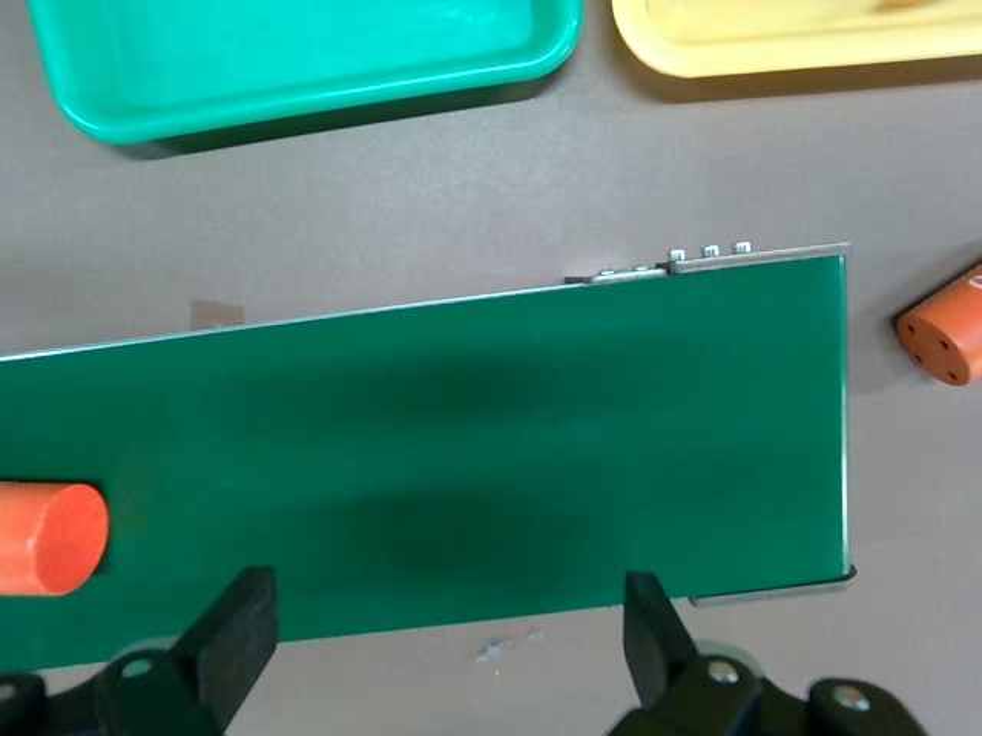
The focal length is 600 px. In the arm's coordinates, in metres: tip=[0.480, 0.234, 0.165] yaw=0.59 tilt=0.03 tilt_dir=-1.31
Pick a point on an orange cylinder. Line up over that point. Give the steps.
Orange cylinder: at (52, 522)
Going straight down, the gripper lands at: (470, 473)
Gap right in the image ≈ -0.171 m
Gap up in the image ≈ -0.012 m
Image right, in the arm's axes = (cos(yaw), sin(yaw)) = (cos(0.59), sin(0.59)) = (0.831, 0.556)
Image up, in the arm's axes = (-sin(yaw), cos(yaw)) = (-0.556, 0.831)
Move = gap right * image right + gap up * image up = -0.171 * (0.831, 0.556) + (-0.012) * (-0.556, 0.831) = (-0.135, -0.105) m
New position = tip + move = (0.480, 0.234) + (-0.135, -0.105) = (0.345, 0.129) m
Distance to move = sqrt((-0.135)^2 + (-0.105)^2) = 0.171 m
Already lined up (within 0.02 m)? 0.171 >= 0.02, so no
